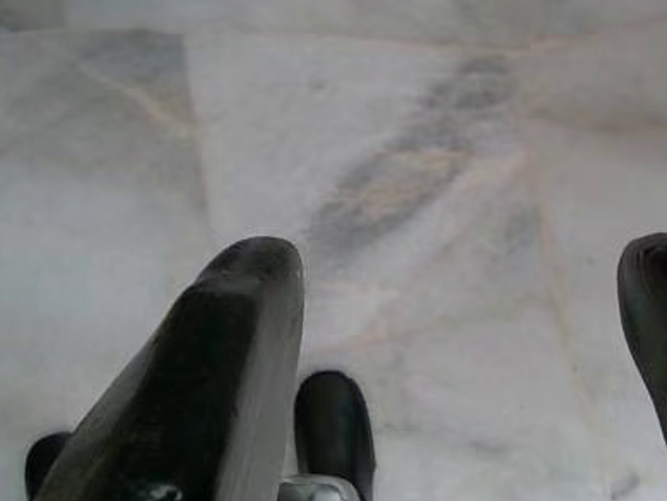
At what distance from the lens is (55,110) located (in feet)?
2.438

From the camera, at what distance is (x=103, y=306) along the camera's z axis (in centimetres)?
71.5

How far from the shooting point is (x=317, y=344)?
27.02 inches

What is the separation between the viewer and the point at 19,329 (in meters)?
0.720

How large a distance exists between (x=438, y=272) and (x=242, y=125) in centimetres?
25.2

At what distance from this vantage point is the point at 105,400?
0.064m

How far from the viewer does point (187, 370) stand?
0.063 meters

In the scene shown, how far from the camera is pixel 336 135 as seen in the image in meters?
0.706

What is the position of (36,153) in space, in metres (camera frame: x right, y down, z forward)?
(-0.315, -0.104, 0.739)

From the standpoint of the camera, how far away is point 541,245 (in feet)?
2.217

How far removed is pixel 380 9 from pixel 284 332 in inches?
27.08

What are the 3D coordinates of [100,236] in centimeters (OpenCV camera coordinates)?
(-24.1, -1.5, 72.2)

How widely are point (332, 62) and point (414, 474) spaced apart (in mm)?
420

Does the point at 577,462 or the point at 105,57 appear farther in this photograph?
the point at 105,57

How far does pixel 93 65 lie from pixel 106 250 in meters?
0.202

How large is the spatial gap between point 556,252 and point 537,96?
161 millimetres

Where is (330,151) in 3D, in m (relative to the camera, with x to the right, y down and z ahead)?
(-0.004, -0.102, 0.705)

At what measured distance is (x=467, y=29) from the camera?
707mm

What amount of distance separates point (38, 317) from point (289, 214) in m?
0.276
